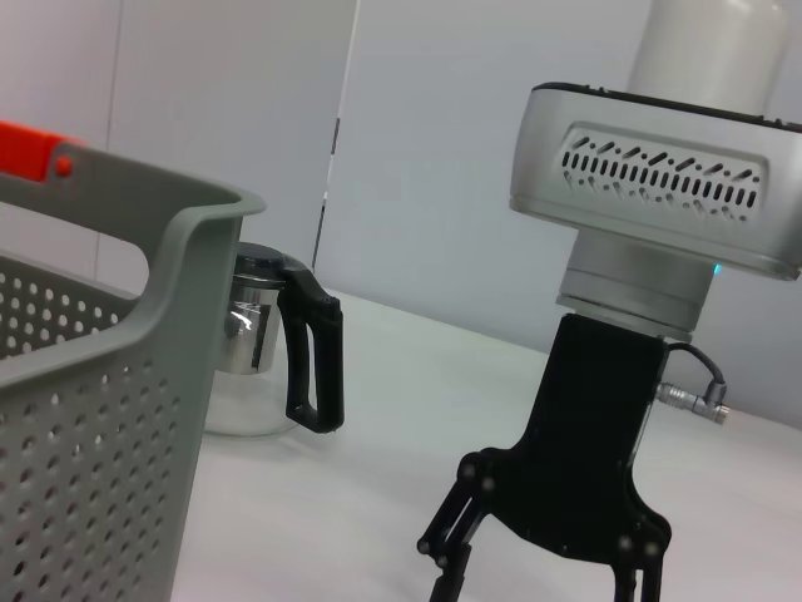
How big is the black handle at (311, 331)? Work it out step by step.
True size ≈ 10.9 cm
Endpoints: (307, 268), (319, 431)
Size in pixels = sqrt((319 - 307)^2 + (431 - 268)^2) = 163 px
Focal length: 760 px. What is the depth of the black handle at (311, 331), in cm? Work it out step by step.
Distance from the camera = focal length * true size / size in pixels = 760 * 10.9 / 163 = 50.8 cm
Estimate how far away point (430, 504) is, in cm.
49.1
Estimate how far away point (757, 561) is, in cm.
50.8
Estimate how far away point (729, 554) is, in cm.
51.0
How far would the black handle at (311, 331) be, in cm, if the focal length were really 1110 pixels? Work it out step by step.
Distance from the camera = focal length * true size / size in pixels = 1110 * 10.9 / 163 = 74.2 cm
